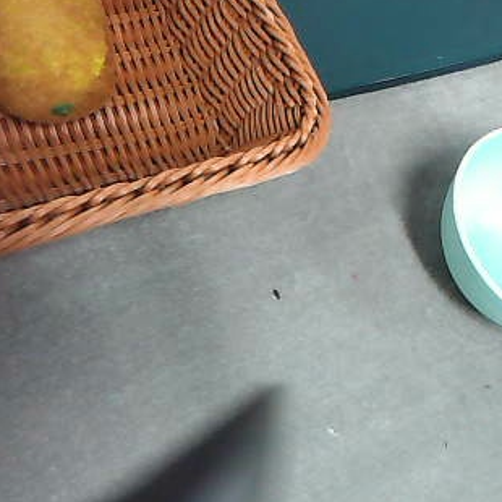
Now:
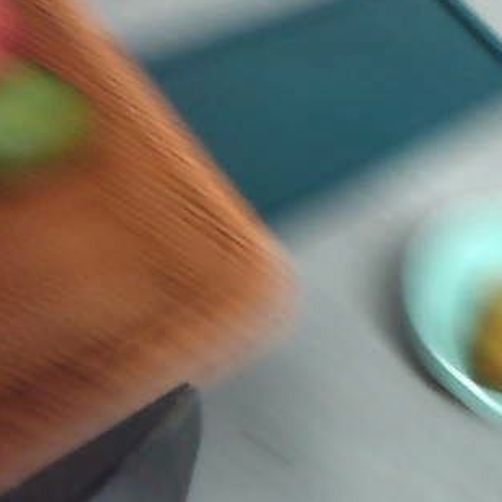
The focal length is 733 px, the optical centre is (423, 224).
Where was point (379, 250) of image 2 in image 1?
[411, 145]
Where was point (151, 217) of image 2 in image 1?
[205, 43]
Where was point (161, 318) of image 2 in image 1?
[193, 143]
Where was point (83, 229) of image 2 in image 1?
[133, 37]
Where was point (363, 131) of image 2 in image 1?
[417, 31]
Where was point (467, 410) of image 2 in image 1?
[462, 313]
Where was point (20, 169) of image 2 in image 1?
out of view
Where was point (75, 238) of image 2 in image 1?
[124, 44]
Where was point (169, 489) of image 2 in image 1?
on the gripper
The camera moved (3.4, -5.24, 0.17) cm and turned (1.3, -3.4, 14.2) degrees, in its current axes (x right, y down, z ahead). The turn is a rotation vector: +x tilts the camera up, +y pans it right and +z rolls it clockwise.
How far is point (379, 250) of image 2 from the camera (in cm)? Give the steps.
In image 1: (411, 145)
Lens distortion: small
Without the rotation = (411, 145) rotated by (-1.3, 3.4, -14.2) degrees = (437, 162)
Disparity in y = 162 - 250 = -88 px
Pixels from centre = 162 - 224 = -62 px
Depth = (focal length × move down - pixels from centre × move ahead) / disparity = (733 × (-5.24) - (-62) × 0.17) / (-88) = (-3840.92 - (-10.54)) / (-88) = -3830.38 / (-88) = 43.5 cm
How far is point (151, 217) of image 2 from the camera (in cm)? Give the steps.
In image 1: (205, 43)
Lens distortion: small
Without the rotation = (205, 43) rotated by (-1.3, 3.4, -14.2) degrees = (217, 116)
Disparity in y = 116 - 217 = -101 px
Pixels from centre = 116 - 224 = -108 px
Depth = (focal length × move down - pixels from centre × move ahead) / disparity = (733 × (-5.24) - (-108) × 0.17) / (-101) = (-3840.92 - (-18.36)) / (-101) = -3822.56 / (-101) = 37.8 cm
